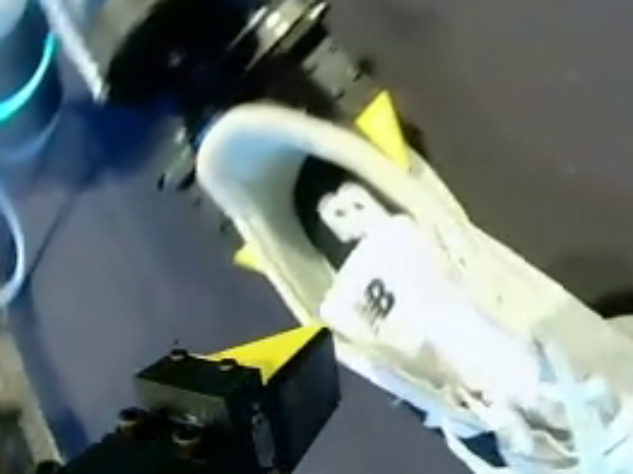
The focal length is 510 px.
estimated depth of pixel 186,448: 7.4cm.
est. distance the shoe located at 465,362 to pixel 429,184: 12.8cm.
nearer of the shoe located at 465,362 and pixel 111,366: The shoe located at 465,362.
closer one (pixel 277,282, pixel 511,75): Pixel 277,282.
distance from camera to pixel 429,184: 27.4cm.
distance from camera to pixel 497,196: 25.8cm.
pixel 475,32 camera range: 27.7cm.
